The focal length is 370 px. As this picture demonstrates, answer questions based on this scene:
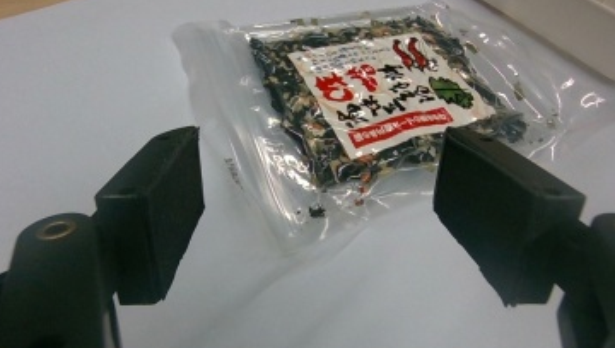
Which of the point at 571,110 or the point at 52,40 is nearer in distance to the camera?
the point at 52,40

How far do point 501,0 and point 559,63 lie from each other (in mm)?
82

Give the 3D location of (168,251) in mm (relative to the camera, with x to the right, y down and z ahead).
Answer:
(-30, 17, 80)

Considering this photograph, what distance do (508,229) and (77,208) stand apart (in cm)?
20.1

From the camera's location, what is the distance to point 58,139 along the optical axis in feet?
0.703

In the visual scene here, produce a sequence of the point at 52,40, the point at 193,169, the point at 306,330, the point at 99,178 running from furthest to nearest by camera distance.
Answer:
the point at 52,40 → the point at 99,178 → the point at 306,330 → the point at 193,169

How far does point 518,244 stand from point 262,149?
16.5 cm

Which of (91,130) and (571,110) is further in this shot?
(571,110)

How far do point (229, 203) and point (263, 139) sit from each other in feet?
0.149

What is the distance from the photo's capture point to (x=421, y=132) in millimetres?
240

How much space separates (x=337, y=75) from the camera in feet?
0.856

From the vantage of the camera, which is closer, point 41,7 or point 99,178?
point 99,178

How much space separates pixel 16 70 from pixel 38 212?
114 mm

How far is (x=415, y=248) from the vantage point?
0.705 feet

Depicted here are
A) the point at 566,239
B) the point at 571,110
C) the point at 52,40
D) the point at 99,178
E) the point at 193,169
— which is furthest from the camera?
the point at 571,110

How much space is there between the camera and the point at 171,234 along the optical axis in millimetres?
81

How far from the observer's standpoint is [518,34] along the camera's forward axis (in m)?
0.357

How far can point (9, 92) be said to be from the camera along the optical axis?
0.227 metres

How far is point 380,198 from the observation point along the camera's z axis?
8.62 inches

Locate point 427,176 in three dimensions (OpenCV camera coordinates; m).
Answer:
(0.074, 0.001, 0.231)

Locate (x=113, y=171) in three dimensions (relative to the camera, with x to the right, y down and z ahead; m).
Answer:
(-0.111, -0.002, 0.209)

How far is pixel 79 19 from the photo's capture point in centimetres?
27.4

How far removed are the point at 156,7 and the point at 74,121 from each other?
0.422ft
